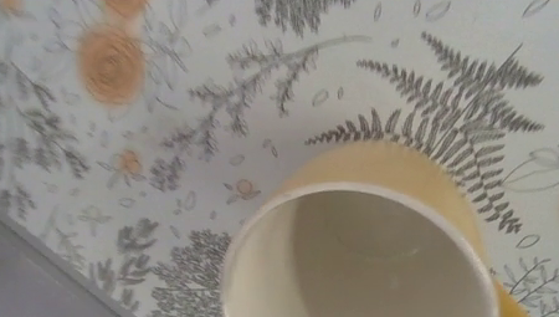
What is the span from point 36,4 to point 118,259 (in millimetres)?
147

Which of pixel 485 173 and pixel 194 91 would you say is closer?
pixel 485 173

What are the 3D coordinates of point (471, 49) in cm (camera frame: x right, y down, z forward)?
(7.7, -4.4, 23.1)

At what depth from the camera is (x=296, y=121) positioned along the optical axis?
0.256 metres

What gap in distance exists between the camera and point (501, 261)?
0.250 meters

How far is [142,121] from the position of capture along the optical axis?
27.6 centimetres

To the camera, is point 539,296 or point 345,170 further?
point 539,296

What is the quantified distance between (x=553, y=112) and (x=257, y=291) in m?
0.142

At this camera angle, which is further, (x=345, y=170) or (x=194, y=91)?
(x=194, y=91)

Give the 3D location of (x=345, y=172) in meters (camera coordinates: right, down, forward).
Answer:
(0.019, 0.004, 0.166)

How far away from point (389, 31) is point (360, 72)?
2.0 centimetres

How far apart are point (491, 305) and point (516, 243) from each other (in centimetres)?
10.8

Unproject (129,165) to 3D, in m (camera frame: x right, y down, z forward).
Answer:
(-0.082, 0.004, 0.285)

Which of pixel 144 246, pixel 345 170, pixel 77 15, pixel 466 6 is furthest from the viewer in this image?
pixel 144 246

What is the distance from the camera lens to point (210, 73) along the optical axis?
0.856 feet

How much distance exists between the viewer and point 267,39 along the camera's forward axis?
0.250 m

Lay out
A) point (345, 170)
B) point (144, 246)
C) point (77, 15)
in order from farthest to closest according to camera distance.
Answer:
point (144, 246) > point (77, 15) > point (345, 170)

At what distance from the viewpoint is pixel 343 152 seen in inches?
8.90

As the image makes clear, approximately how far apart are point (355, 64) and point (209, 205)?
0.102m

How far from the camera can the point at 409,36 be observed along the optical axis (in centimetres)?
23.6

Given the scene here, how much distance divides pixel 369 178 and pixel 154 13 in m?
0.154

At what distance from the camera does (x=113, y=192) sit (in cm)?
29.2

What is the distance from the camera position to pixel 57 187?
0.987 feet
